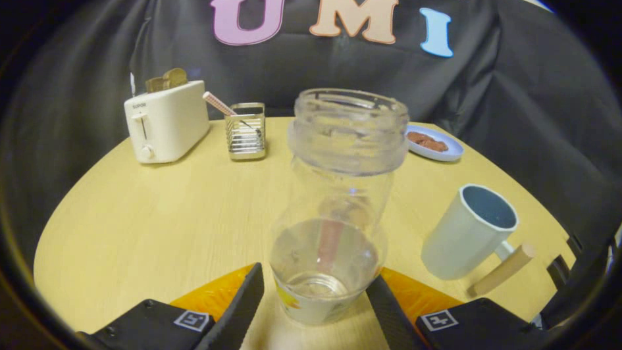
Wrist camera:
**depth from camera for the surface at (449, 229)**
166 mm

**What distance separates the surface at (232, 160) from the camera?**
370 mm

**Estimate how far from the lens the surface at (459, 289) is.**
156 mm

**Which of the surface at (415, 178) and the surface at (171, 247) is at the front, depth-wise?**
the surface at (171, 247)

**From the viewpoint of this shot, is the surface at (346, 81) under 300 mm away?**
nope

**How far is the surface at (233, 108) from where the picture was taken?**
383 mm

